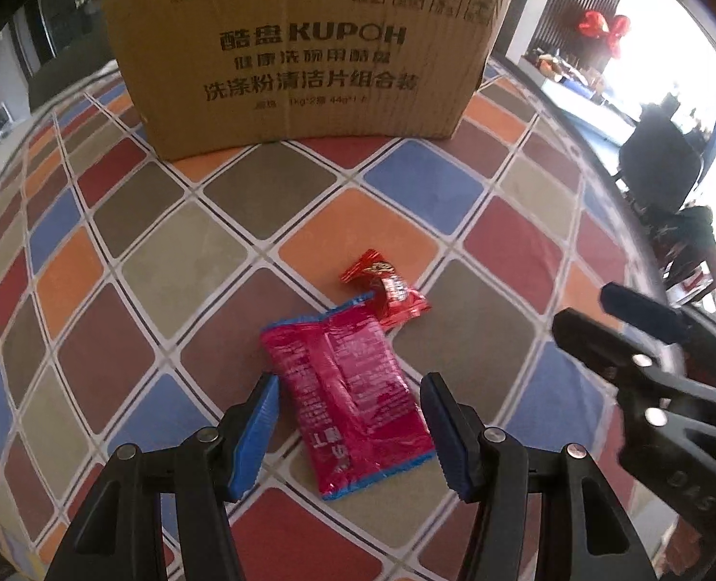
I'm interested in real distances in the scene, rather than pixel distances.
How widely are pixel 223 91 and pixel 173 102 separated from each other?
34 millimetres

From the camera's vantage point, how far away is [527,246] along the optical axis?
0.574 ft

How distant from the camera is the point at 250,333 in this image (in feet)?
0.44

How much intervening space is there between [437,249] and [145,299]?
0.552 ft

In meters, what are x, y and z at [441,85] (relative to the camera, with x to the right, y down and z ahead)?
(0.056, -0.137, 0.157)

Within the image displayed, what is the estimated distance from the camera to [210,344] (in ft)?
0.42

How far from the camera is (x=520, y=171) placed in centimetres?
20.9

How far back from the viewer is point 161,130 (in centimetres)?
14.5

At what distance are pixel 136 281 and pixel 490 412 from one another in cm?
20.8

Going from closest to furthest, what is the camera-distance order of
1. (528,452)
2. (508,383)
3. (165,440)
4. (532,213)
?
(528,452)
(165,440)
(508,383)
(532,213)

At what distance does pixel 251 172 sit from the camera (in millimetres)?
176

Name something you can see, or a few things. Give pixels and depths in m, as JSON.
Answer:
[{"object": "rug", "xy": [240, 207], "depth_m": 0.164}, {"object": "pink packet", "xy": [349, 395], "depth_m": 0.113}, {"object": "brown corrugated cardboard box", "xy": [302, 63], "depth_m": 0.132}]

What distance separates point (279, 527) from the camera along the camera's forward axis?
98mm

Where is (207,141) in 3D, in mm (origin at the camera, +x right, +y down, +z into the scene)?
(-104, -106, 169)

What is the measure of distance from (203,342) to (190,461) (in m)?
0.08

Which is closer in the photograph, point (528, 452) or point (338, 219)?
point (528, 452)

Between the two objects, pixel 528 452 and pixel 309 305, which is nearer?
pixel 528 452

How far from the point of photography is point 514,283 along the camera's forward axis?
161 mm
